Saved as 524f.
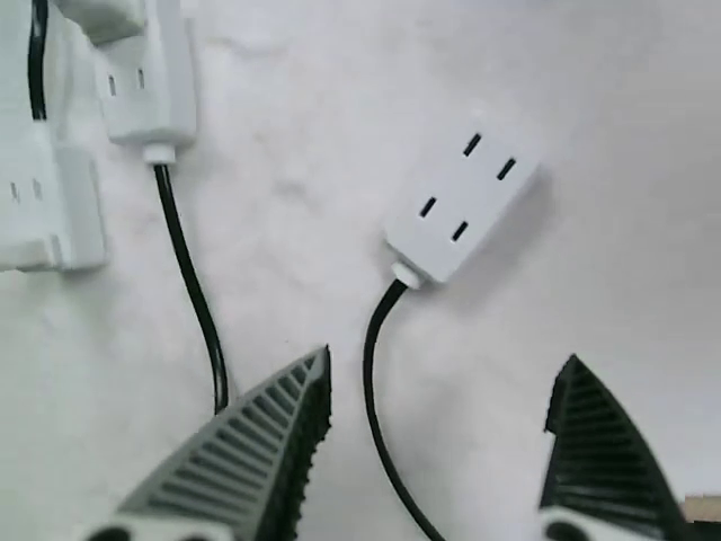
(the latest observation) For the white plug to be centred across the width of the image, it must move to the left.
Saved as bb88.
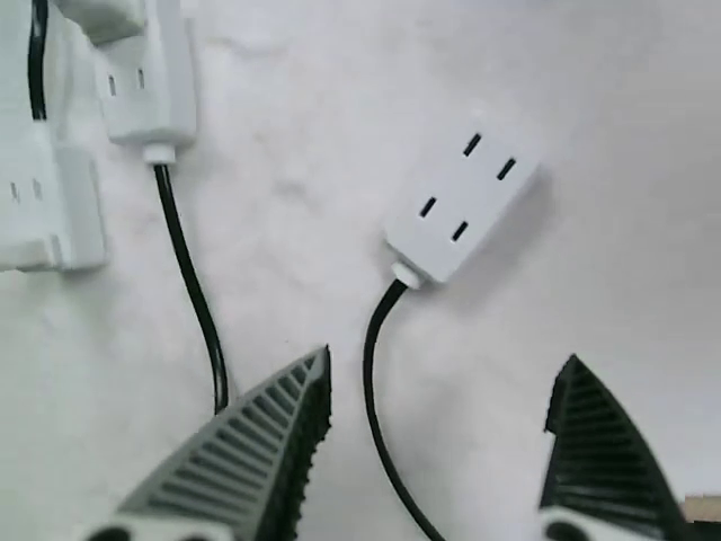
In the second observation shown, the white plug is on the right.
